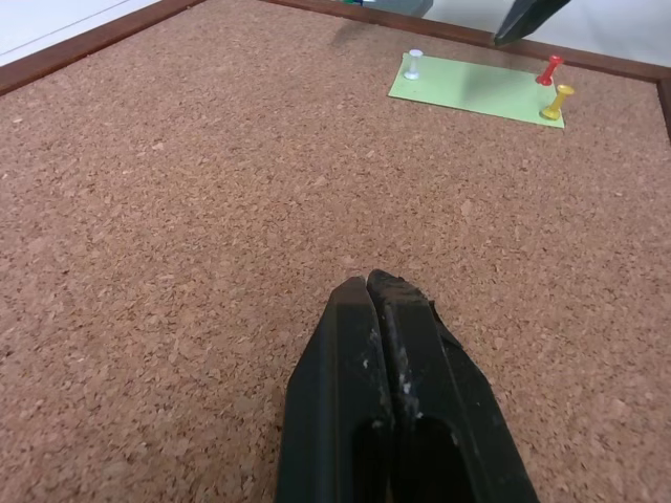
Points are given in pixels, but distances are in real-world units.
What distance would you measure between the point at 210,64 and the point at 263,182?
0.097 meters

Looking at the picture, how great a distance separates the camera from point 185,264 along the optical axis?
11.3 cm

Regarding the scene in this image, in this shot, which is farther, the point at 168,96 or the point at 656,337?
the point at 168,96

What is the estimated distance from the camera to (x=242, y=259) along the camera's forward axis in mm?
115

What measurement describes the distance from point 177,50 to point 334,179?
0.129 m

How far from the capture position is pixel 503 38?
15.9 centimetres

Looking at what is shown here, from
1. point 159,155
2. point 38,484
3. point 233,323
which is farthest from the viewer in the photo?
point 159,155

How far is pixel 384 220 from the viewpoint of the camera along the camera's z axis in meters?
0.129

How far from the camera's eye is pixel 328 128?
0.163 m

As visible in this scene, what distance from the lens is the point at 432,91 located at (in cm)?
18.8

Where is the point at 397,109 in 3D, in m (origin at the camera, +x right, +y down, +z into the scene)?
(0.027, -0.063, 0.176)

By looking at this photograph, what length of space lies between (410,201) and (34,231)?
0.115 metres

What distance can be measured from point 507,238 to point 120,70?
0.603 feet

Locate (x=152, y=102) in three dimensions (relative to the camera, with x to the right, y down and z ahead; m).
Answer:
(-0.076, -0.065, 0.170)

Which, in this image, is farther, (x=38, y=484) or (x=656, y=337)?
(x=656, y=337)

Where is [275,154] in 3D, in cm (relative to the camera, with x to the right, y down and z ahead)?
(-2.2, -3.7, 14.9)

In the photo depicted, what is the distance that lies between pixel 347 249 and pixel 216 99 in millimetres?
101

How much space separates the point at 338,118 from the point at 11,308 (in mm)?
127

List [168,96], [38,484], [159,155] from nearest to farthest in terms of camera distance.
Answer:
[38,484], [159,155], [168,96]

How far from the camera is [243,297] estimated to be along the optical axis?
0.107 meters

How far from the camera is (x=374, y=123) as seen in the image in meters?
0.167

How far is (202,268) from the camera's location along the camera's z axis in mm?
112
